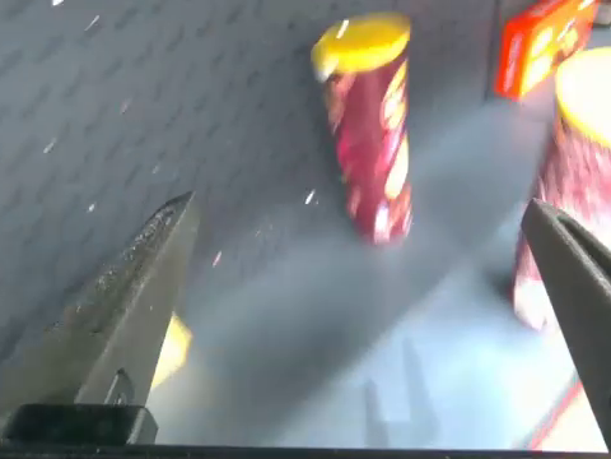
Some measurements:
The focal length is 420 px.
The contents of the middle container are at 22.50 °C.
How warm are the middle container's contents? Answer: 22.50 °C
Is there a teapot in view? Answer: No, there is no teapot in view.
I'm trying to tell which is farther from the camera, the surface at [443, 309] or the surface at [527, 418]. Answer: the surface at [443, 309]
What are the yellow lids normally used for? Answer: They are used to close the containers and keep their contents inside.
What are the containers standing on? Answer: They are standing on a grey surface.
